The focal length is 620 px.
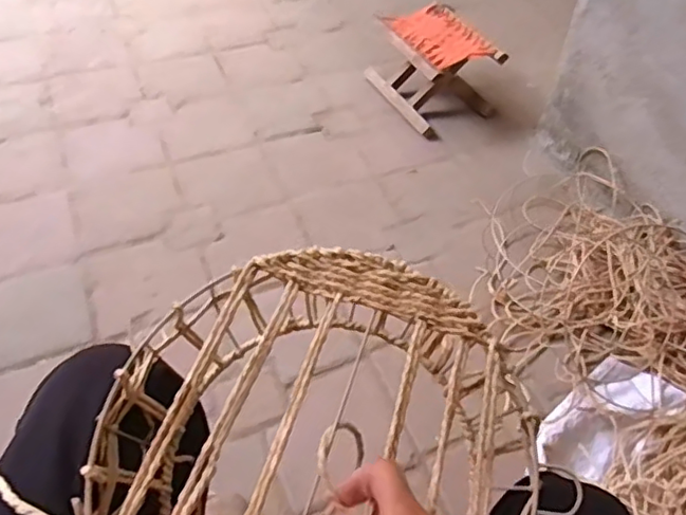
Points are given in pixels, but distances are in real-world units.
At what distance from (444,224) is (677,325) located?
492 millimetres

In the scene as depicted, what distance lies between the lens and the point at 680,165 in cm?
113.3

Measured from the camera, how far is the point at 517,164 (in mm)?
1412

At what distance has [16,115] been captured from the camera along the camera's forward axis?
1.506 metres

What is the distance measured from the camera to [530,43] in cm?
178.6

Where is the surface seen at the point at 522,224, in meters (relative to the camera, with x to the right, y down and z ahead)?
(0.384, -0.071, 1.294)

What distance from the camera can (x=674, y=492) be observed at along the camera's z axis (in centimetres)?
90.7

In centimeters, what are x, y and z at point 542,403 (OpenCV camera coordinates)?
(34.9, 25.3, 107.0)

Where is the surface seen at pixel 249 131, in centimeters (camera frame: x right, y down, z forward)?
(-22.0, -30.4, 150.2)

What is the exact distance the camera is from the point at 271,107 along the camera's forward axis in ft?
5.121

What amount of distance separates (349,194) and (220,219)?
0.278 metres

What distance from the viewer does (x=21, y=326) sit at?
112.6 cm

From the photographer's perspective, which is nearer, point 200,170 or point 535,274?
point 535,274

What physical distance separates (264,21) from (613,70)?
41.28 inches

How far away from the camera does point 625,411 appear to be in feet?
3.291

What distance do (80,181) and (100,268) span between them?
0.269 meters

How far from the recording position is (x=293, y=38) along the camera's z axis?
1790 millimetres

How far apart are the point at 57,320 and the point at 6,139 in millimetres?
556

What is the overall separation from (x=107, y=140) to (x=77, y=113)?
0.131m

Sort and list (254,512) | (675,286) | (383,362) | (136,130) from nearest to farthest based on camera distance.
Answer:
(254,512) < (383,362) < (675,286) < (136,130)

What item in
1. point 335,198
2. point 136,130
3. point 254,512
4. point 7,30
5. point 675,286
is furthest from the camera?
point 7,30

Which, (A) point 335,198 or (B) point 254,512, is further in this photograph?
(A) point 335,198
